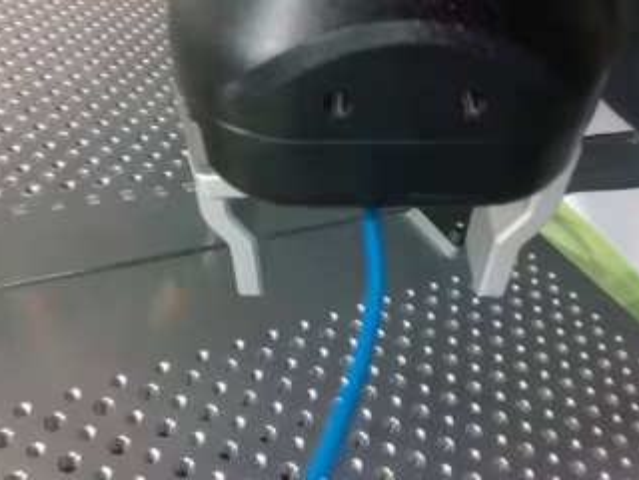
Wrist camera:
(1) How much farther from the camera is the point at x=76, y=109 than the point at x=228, y=331 in centimeters?
Solution: 10.8 centimeters
(2) Any idea how far the point at x=156, y=263 is from the point at x=304, y=305 in centimeters?
Solution: 8.5 centimeters
(3) The point at x=156, y=263 or the point at x=310, y=427, which one's closer?
Solution: the point at x=310, y=427
(4) How far into the scene is the point at x=512, y=123, counting from the camera in centimeters?
Solution: 8.2 centimeters
